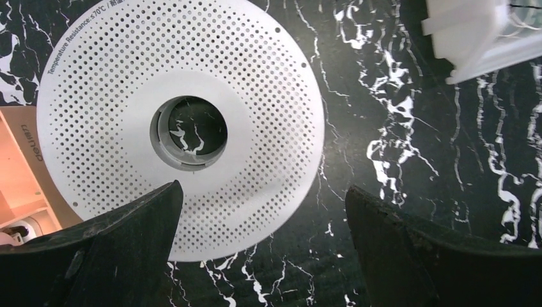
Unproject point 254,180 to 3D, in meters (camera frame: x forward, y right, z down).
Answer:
(0.208, -0.008, 0.018)

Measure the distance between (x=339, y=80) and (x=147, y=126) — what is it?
0.180 metres

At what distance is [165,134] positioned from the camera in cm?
23.8

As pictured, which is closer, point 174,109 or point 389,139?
point 174,109

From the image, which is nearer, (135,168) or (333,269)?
(135,168)

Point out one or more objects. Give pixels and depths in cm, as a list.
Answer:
- white perforated spool (255, 96): 19.6 cm

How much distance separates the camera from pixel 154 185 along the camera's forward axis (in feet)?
0.655

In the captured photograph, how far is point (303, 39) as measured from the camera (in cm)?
25.7

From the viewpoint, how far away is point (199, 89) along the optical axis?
0.627 feet

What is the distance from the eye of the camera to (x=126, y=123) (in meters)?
0.189

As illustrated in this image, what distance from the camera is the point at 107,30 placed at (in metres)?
0.176

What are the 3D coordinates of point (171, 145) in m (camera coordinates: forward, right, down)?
(0.246, -0.084, -0.010)

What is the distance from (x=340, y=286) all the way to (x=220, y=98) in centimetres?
25.5

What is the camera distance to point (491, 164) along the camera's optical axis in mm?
309

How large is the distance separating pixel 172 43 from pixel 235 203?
0.393ft

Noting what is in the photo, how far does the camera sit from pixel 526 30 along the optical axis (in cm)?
25.7

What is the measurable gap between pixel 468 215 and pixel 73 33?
41.4 cm

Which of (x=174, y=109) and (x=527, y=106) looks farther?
(x=527, y=106)
